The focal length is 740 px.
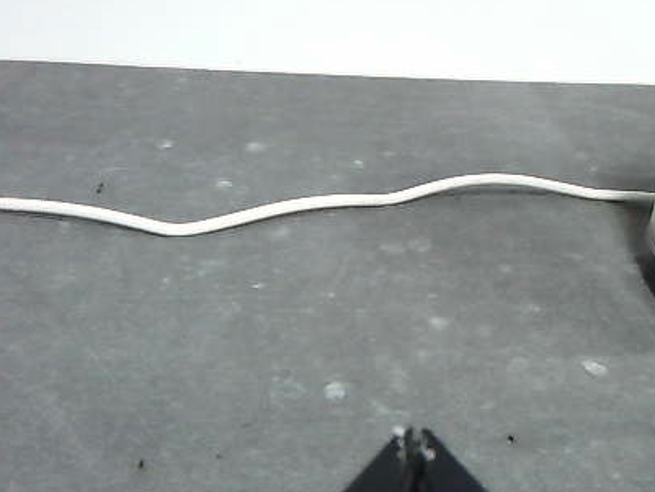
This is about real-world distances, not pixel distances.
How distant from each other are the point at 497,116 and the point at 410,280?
0.30 meters

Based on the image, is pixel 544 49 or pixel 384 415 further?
pixel 544 49

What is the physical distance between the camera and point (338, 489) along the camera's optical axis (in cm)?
27.4

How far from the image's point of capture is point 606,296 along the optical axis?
39.4 centimetres

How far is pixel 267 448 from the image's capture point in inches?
11.60

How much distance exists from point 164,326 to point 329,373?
0.287ft

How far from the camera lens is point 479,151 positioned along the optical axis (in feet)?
1.91

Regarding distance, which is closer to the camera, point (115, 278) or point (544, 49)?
point (115, 278)

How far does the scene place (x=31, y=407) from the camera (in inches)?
12.52

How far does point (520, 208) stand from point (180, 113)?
0.30 m

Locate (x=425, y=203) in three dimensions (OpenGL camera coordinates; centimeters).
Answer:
(6.6, 2.9, -49.7)

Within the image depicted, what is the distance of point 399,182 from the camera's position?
0.53 metres

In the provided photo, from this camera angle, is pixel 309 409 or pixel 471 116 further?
pixel 471 116

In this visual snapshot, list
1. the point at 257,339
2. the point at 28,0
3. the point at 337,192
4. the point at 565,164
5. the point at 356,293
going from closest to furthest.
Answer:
the point at 257,339
the point at 356,293
the point at 337,192
the point at 565,164
the point at 28,0

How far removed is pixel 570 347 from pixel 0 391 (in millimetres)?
257

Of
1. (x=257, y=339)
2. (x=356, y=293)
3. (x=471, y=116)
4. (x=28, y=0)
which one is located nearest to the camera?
(x=257, y=339)

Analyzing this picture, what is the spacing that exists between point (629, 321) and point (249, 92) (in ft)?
1.40

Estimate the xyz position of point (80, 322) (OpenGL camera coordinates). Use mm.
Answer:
(-117, -37, -371)

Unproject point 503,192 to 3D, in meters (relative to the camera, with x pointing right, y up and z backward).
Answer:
(0.124, 0.038, -0.515)

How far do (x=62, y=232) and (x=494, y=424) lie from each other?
0.908ft

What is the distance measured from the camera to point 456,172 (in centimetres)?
54.5

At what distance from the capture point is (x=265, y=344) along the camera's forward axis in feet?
1.17

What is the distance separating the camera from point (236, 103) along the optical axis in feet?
2.17
